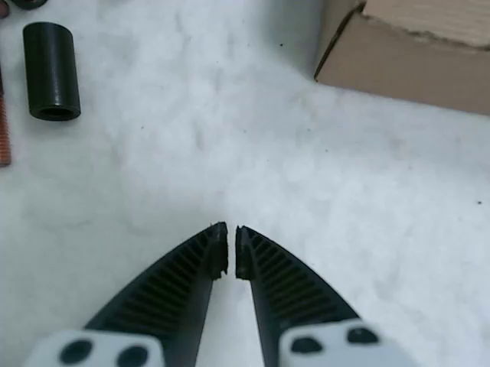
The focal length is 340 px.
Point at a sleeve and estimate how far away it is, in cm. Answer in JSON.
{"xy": [52, 71], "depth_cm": 13.5}
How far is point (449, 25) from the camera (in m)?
0.110
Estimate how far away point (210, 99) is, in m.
0.154
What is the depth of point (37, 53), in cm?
13.5
